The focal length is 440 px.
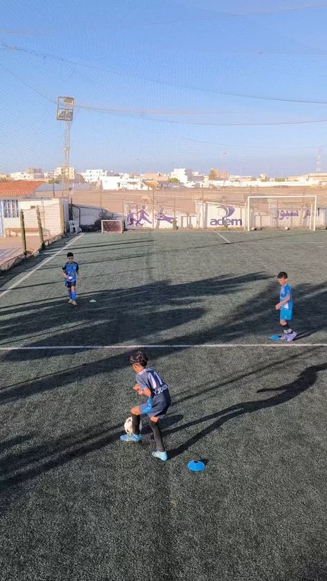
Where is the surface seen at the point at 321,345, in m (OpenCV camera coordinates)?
(3.77, 1.31, 10.47)

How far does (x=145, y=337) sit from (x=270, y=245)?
19.8 meters

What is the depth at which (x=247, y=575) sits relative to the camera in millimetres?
4098

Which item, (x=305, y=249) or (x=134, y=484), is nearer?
(x=134, y=484)

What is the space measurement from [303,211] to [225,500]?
132 ft

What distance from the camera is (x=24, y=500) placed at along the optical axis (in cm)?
516

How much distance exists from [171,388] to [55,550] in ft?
13.3

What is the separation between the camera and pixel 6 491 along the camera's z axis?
532 cm

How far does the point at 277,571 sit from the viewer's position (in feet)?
13.5

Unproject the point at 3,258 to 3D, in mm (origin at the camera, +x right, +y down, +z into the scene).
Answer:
(-9440, -1888, 25766)

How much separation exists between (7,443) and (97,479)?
1680 millimetres

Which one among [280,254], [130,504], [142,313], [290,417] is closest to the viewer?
[130,504]

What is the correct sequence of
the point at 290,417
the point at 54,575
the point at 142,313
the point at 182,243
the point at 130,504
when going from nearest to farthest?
1. the point at 54,575
2. the point at 130,504
3. the point at 290,417
4. the point at 142,313
5. the point at 182,243

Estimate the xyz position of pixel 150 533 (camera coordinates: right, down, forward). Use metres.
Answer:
(-0.14, 2.57, 4.63)

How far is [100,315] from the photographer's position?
44.3 feet

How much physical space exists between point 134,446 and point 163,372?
279cm

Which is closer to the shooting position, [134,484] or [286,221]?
[134,484]

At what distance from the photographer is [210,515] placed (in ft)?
15.9

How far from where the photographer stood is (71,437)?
21.5 feet

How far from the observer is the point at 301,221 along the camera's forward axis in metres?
42.6

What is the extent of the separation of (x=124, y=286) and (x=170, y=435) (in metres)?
11.4

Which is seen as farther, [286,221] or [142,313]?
[286,221]

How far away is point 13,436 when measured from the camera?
6.58m
